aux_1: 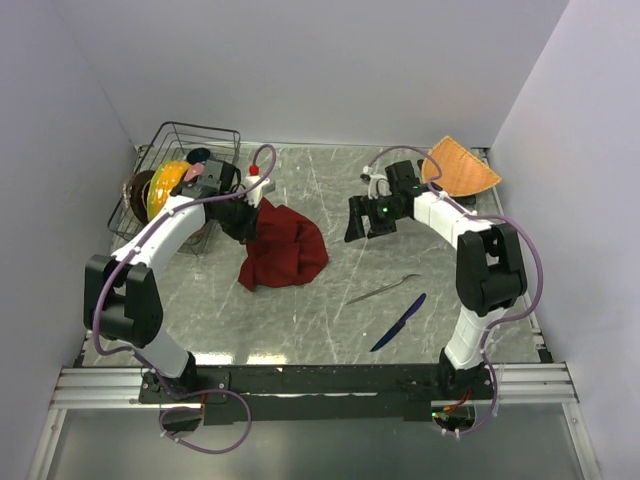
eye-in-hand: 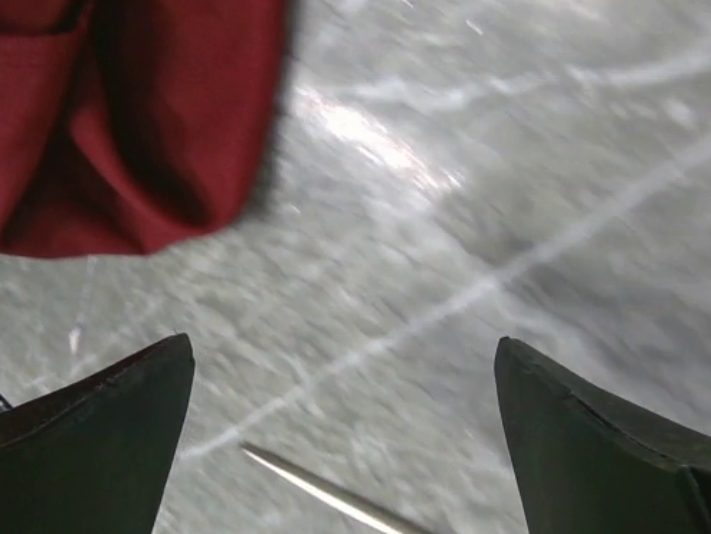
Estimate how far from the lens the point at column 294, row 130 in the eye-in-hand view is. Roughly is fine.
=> 22 cm
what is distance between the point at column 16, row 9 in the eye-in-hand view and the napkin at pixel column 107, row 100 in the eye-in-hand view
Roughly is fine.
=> 5 cm
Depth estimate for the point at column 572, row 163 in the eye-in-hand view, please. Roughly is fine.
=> 18 cm
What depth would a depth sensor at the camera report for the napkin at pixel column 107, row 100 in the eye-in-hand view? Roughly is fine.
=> 25 cm
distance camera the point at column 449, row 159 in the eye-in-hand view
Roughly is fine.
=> 20 cm
